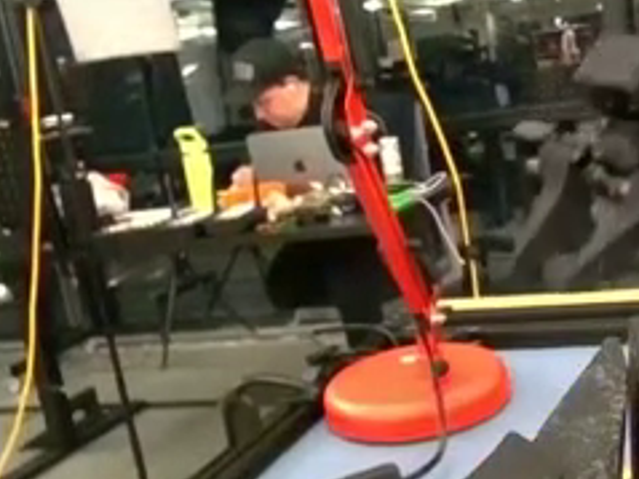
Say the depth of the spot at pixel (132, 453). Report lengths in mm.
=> The camera is 3043 mm from the spot at pixel (132, 453).
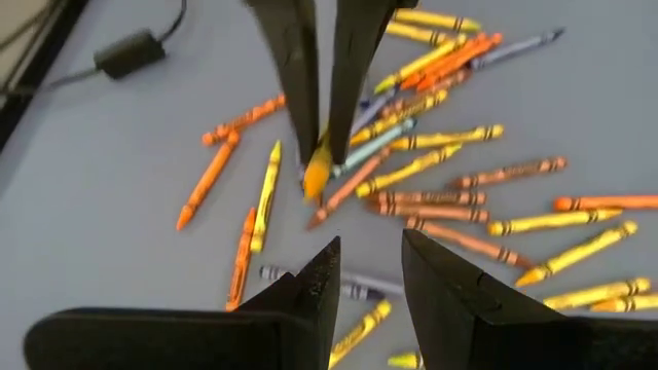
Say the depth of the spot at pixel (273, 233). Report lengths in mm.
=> The camera is 258 mm from the spot at pixel (273, 233).
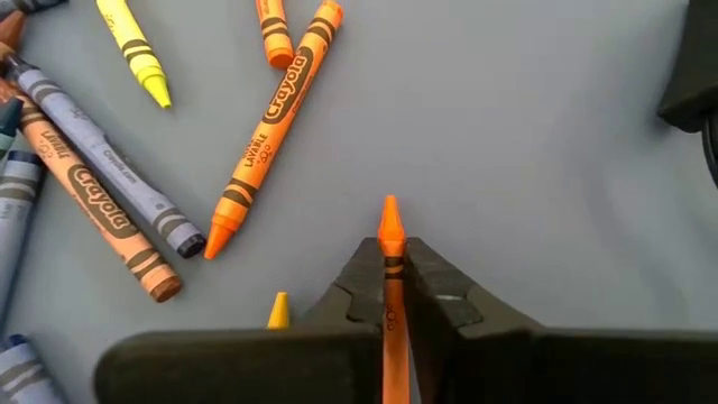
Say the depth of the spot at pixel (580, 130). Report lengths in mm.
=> The camera is 122 mm from the spot at pixel (580, 130).
